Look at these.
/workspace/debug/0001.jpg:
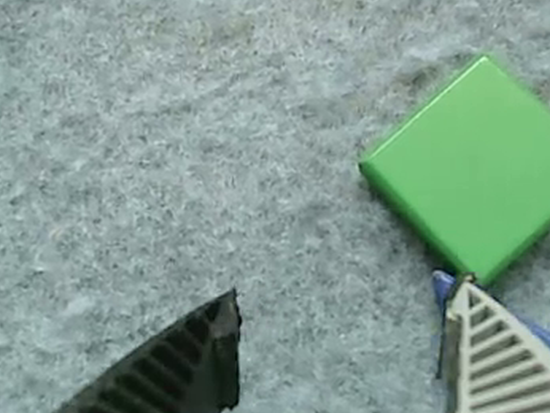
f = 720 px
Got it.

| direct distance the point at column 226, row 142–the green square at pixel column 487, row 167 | 5.7cm |
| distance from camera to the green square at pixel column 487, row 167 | 14.1cm |
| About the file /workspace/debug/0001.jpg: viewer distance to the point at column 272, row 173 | 15.9cm |
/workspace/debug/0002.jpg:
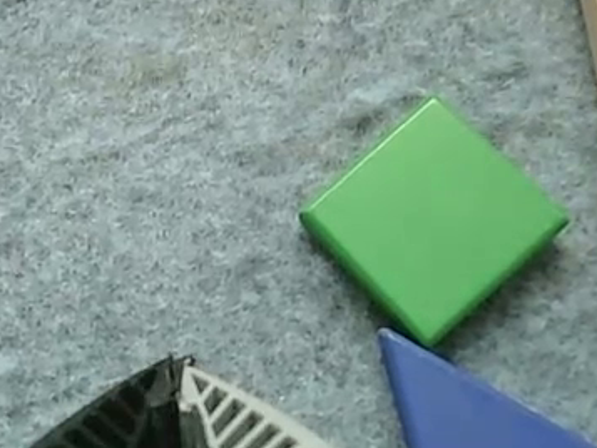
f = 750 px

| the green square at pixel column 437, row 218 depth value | 14.3cm |
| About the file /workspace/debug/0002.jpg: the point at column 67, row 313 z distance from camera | 15.2cm |
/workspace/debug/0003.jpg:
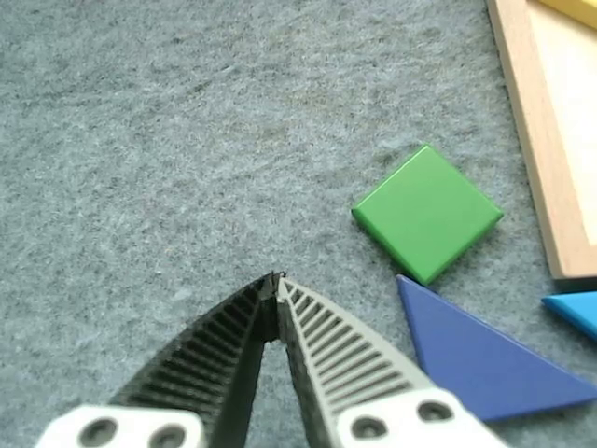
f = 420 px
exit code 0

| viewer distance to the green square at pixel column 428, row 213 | 13.7cm |
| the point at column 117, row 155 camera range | 17.5cm |
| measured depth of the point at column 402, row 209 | 13.9cm |
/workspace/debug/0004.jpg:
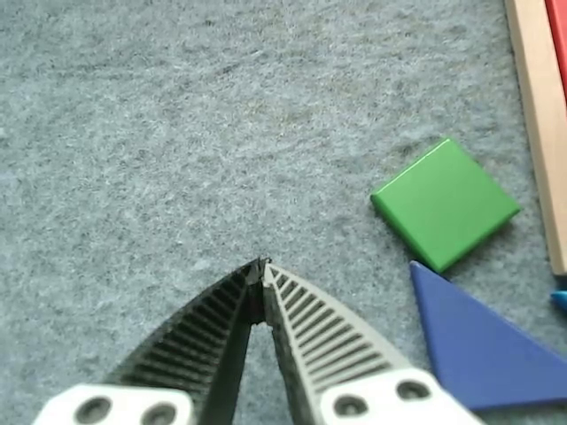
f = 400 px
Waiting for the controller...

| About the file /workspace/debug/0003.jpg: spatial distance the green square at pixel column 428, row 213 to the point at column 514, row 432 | 7.0cm |
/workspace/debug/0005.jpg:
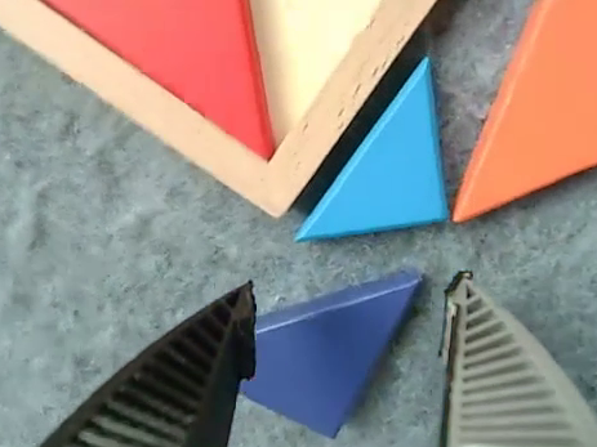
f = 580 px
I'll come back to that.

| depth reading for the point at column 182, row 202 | 14.2cm |
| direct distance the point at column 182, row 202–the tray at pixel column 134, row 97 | 2.8cm |
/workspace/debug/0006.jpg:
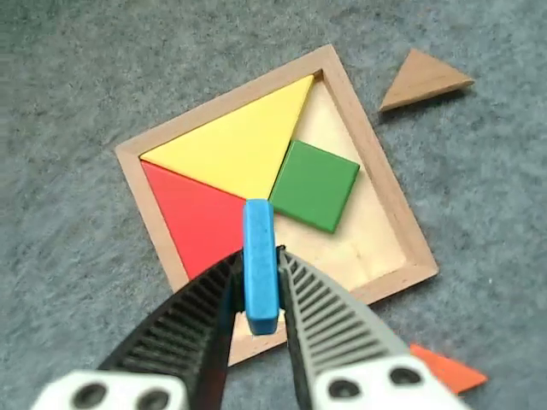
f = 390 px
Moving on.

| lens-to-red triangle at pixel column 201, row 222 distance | 18.9cm |
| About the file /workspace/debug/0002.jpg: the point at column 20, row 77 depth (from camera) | 16.7cm |
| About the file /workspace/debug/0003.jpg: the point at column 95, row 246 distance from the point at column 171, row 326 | 4.6cm |
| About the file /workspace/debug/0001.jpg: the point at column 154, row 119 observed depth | 16.6cm |
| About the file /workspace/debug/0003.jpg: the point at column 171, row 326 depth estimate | 15.3cm |
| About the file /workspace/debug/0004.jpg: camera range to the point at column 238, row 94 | 17.0cm |
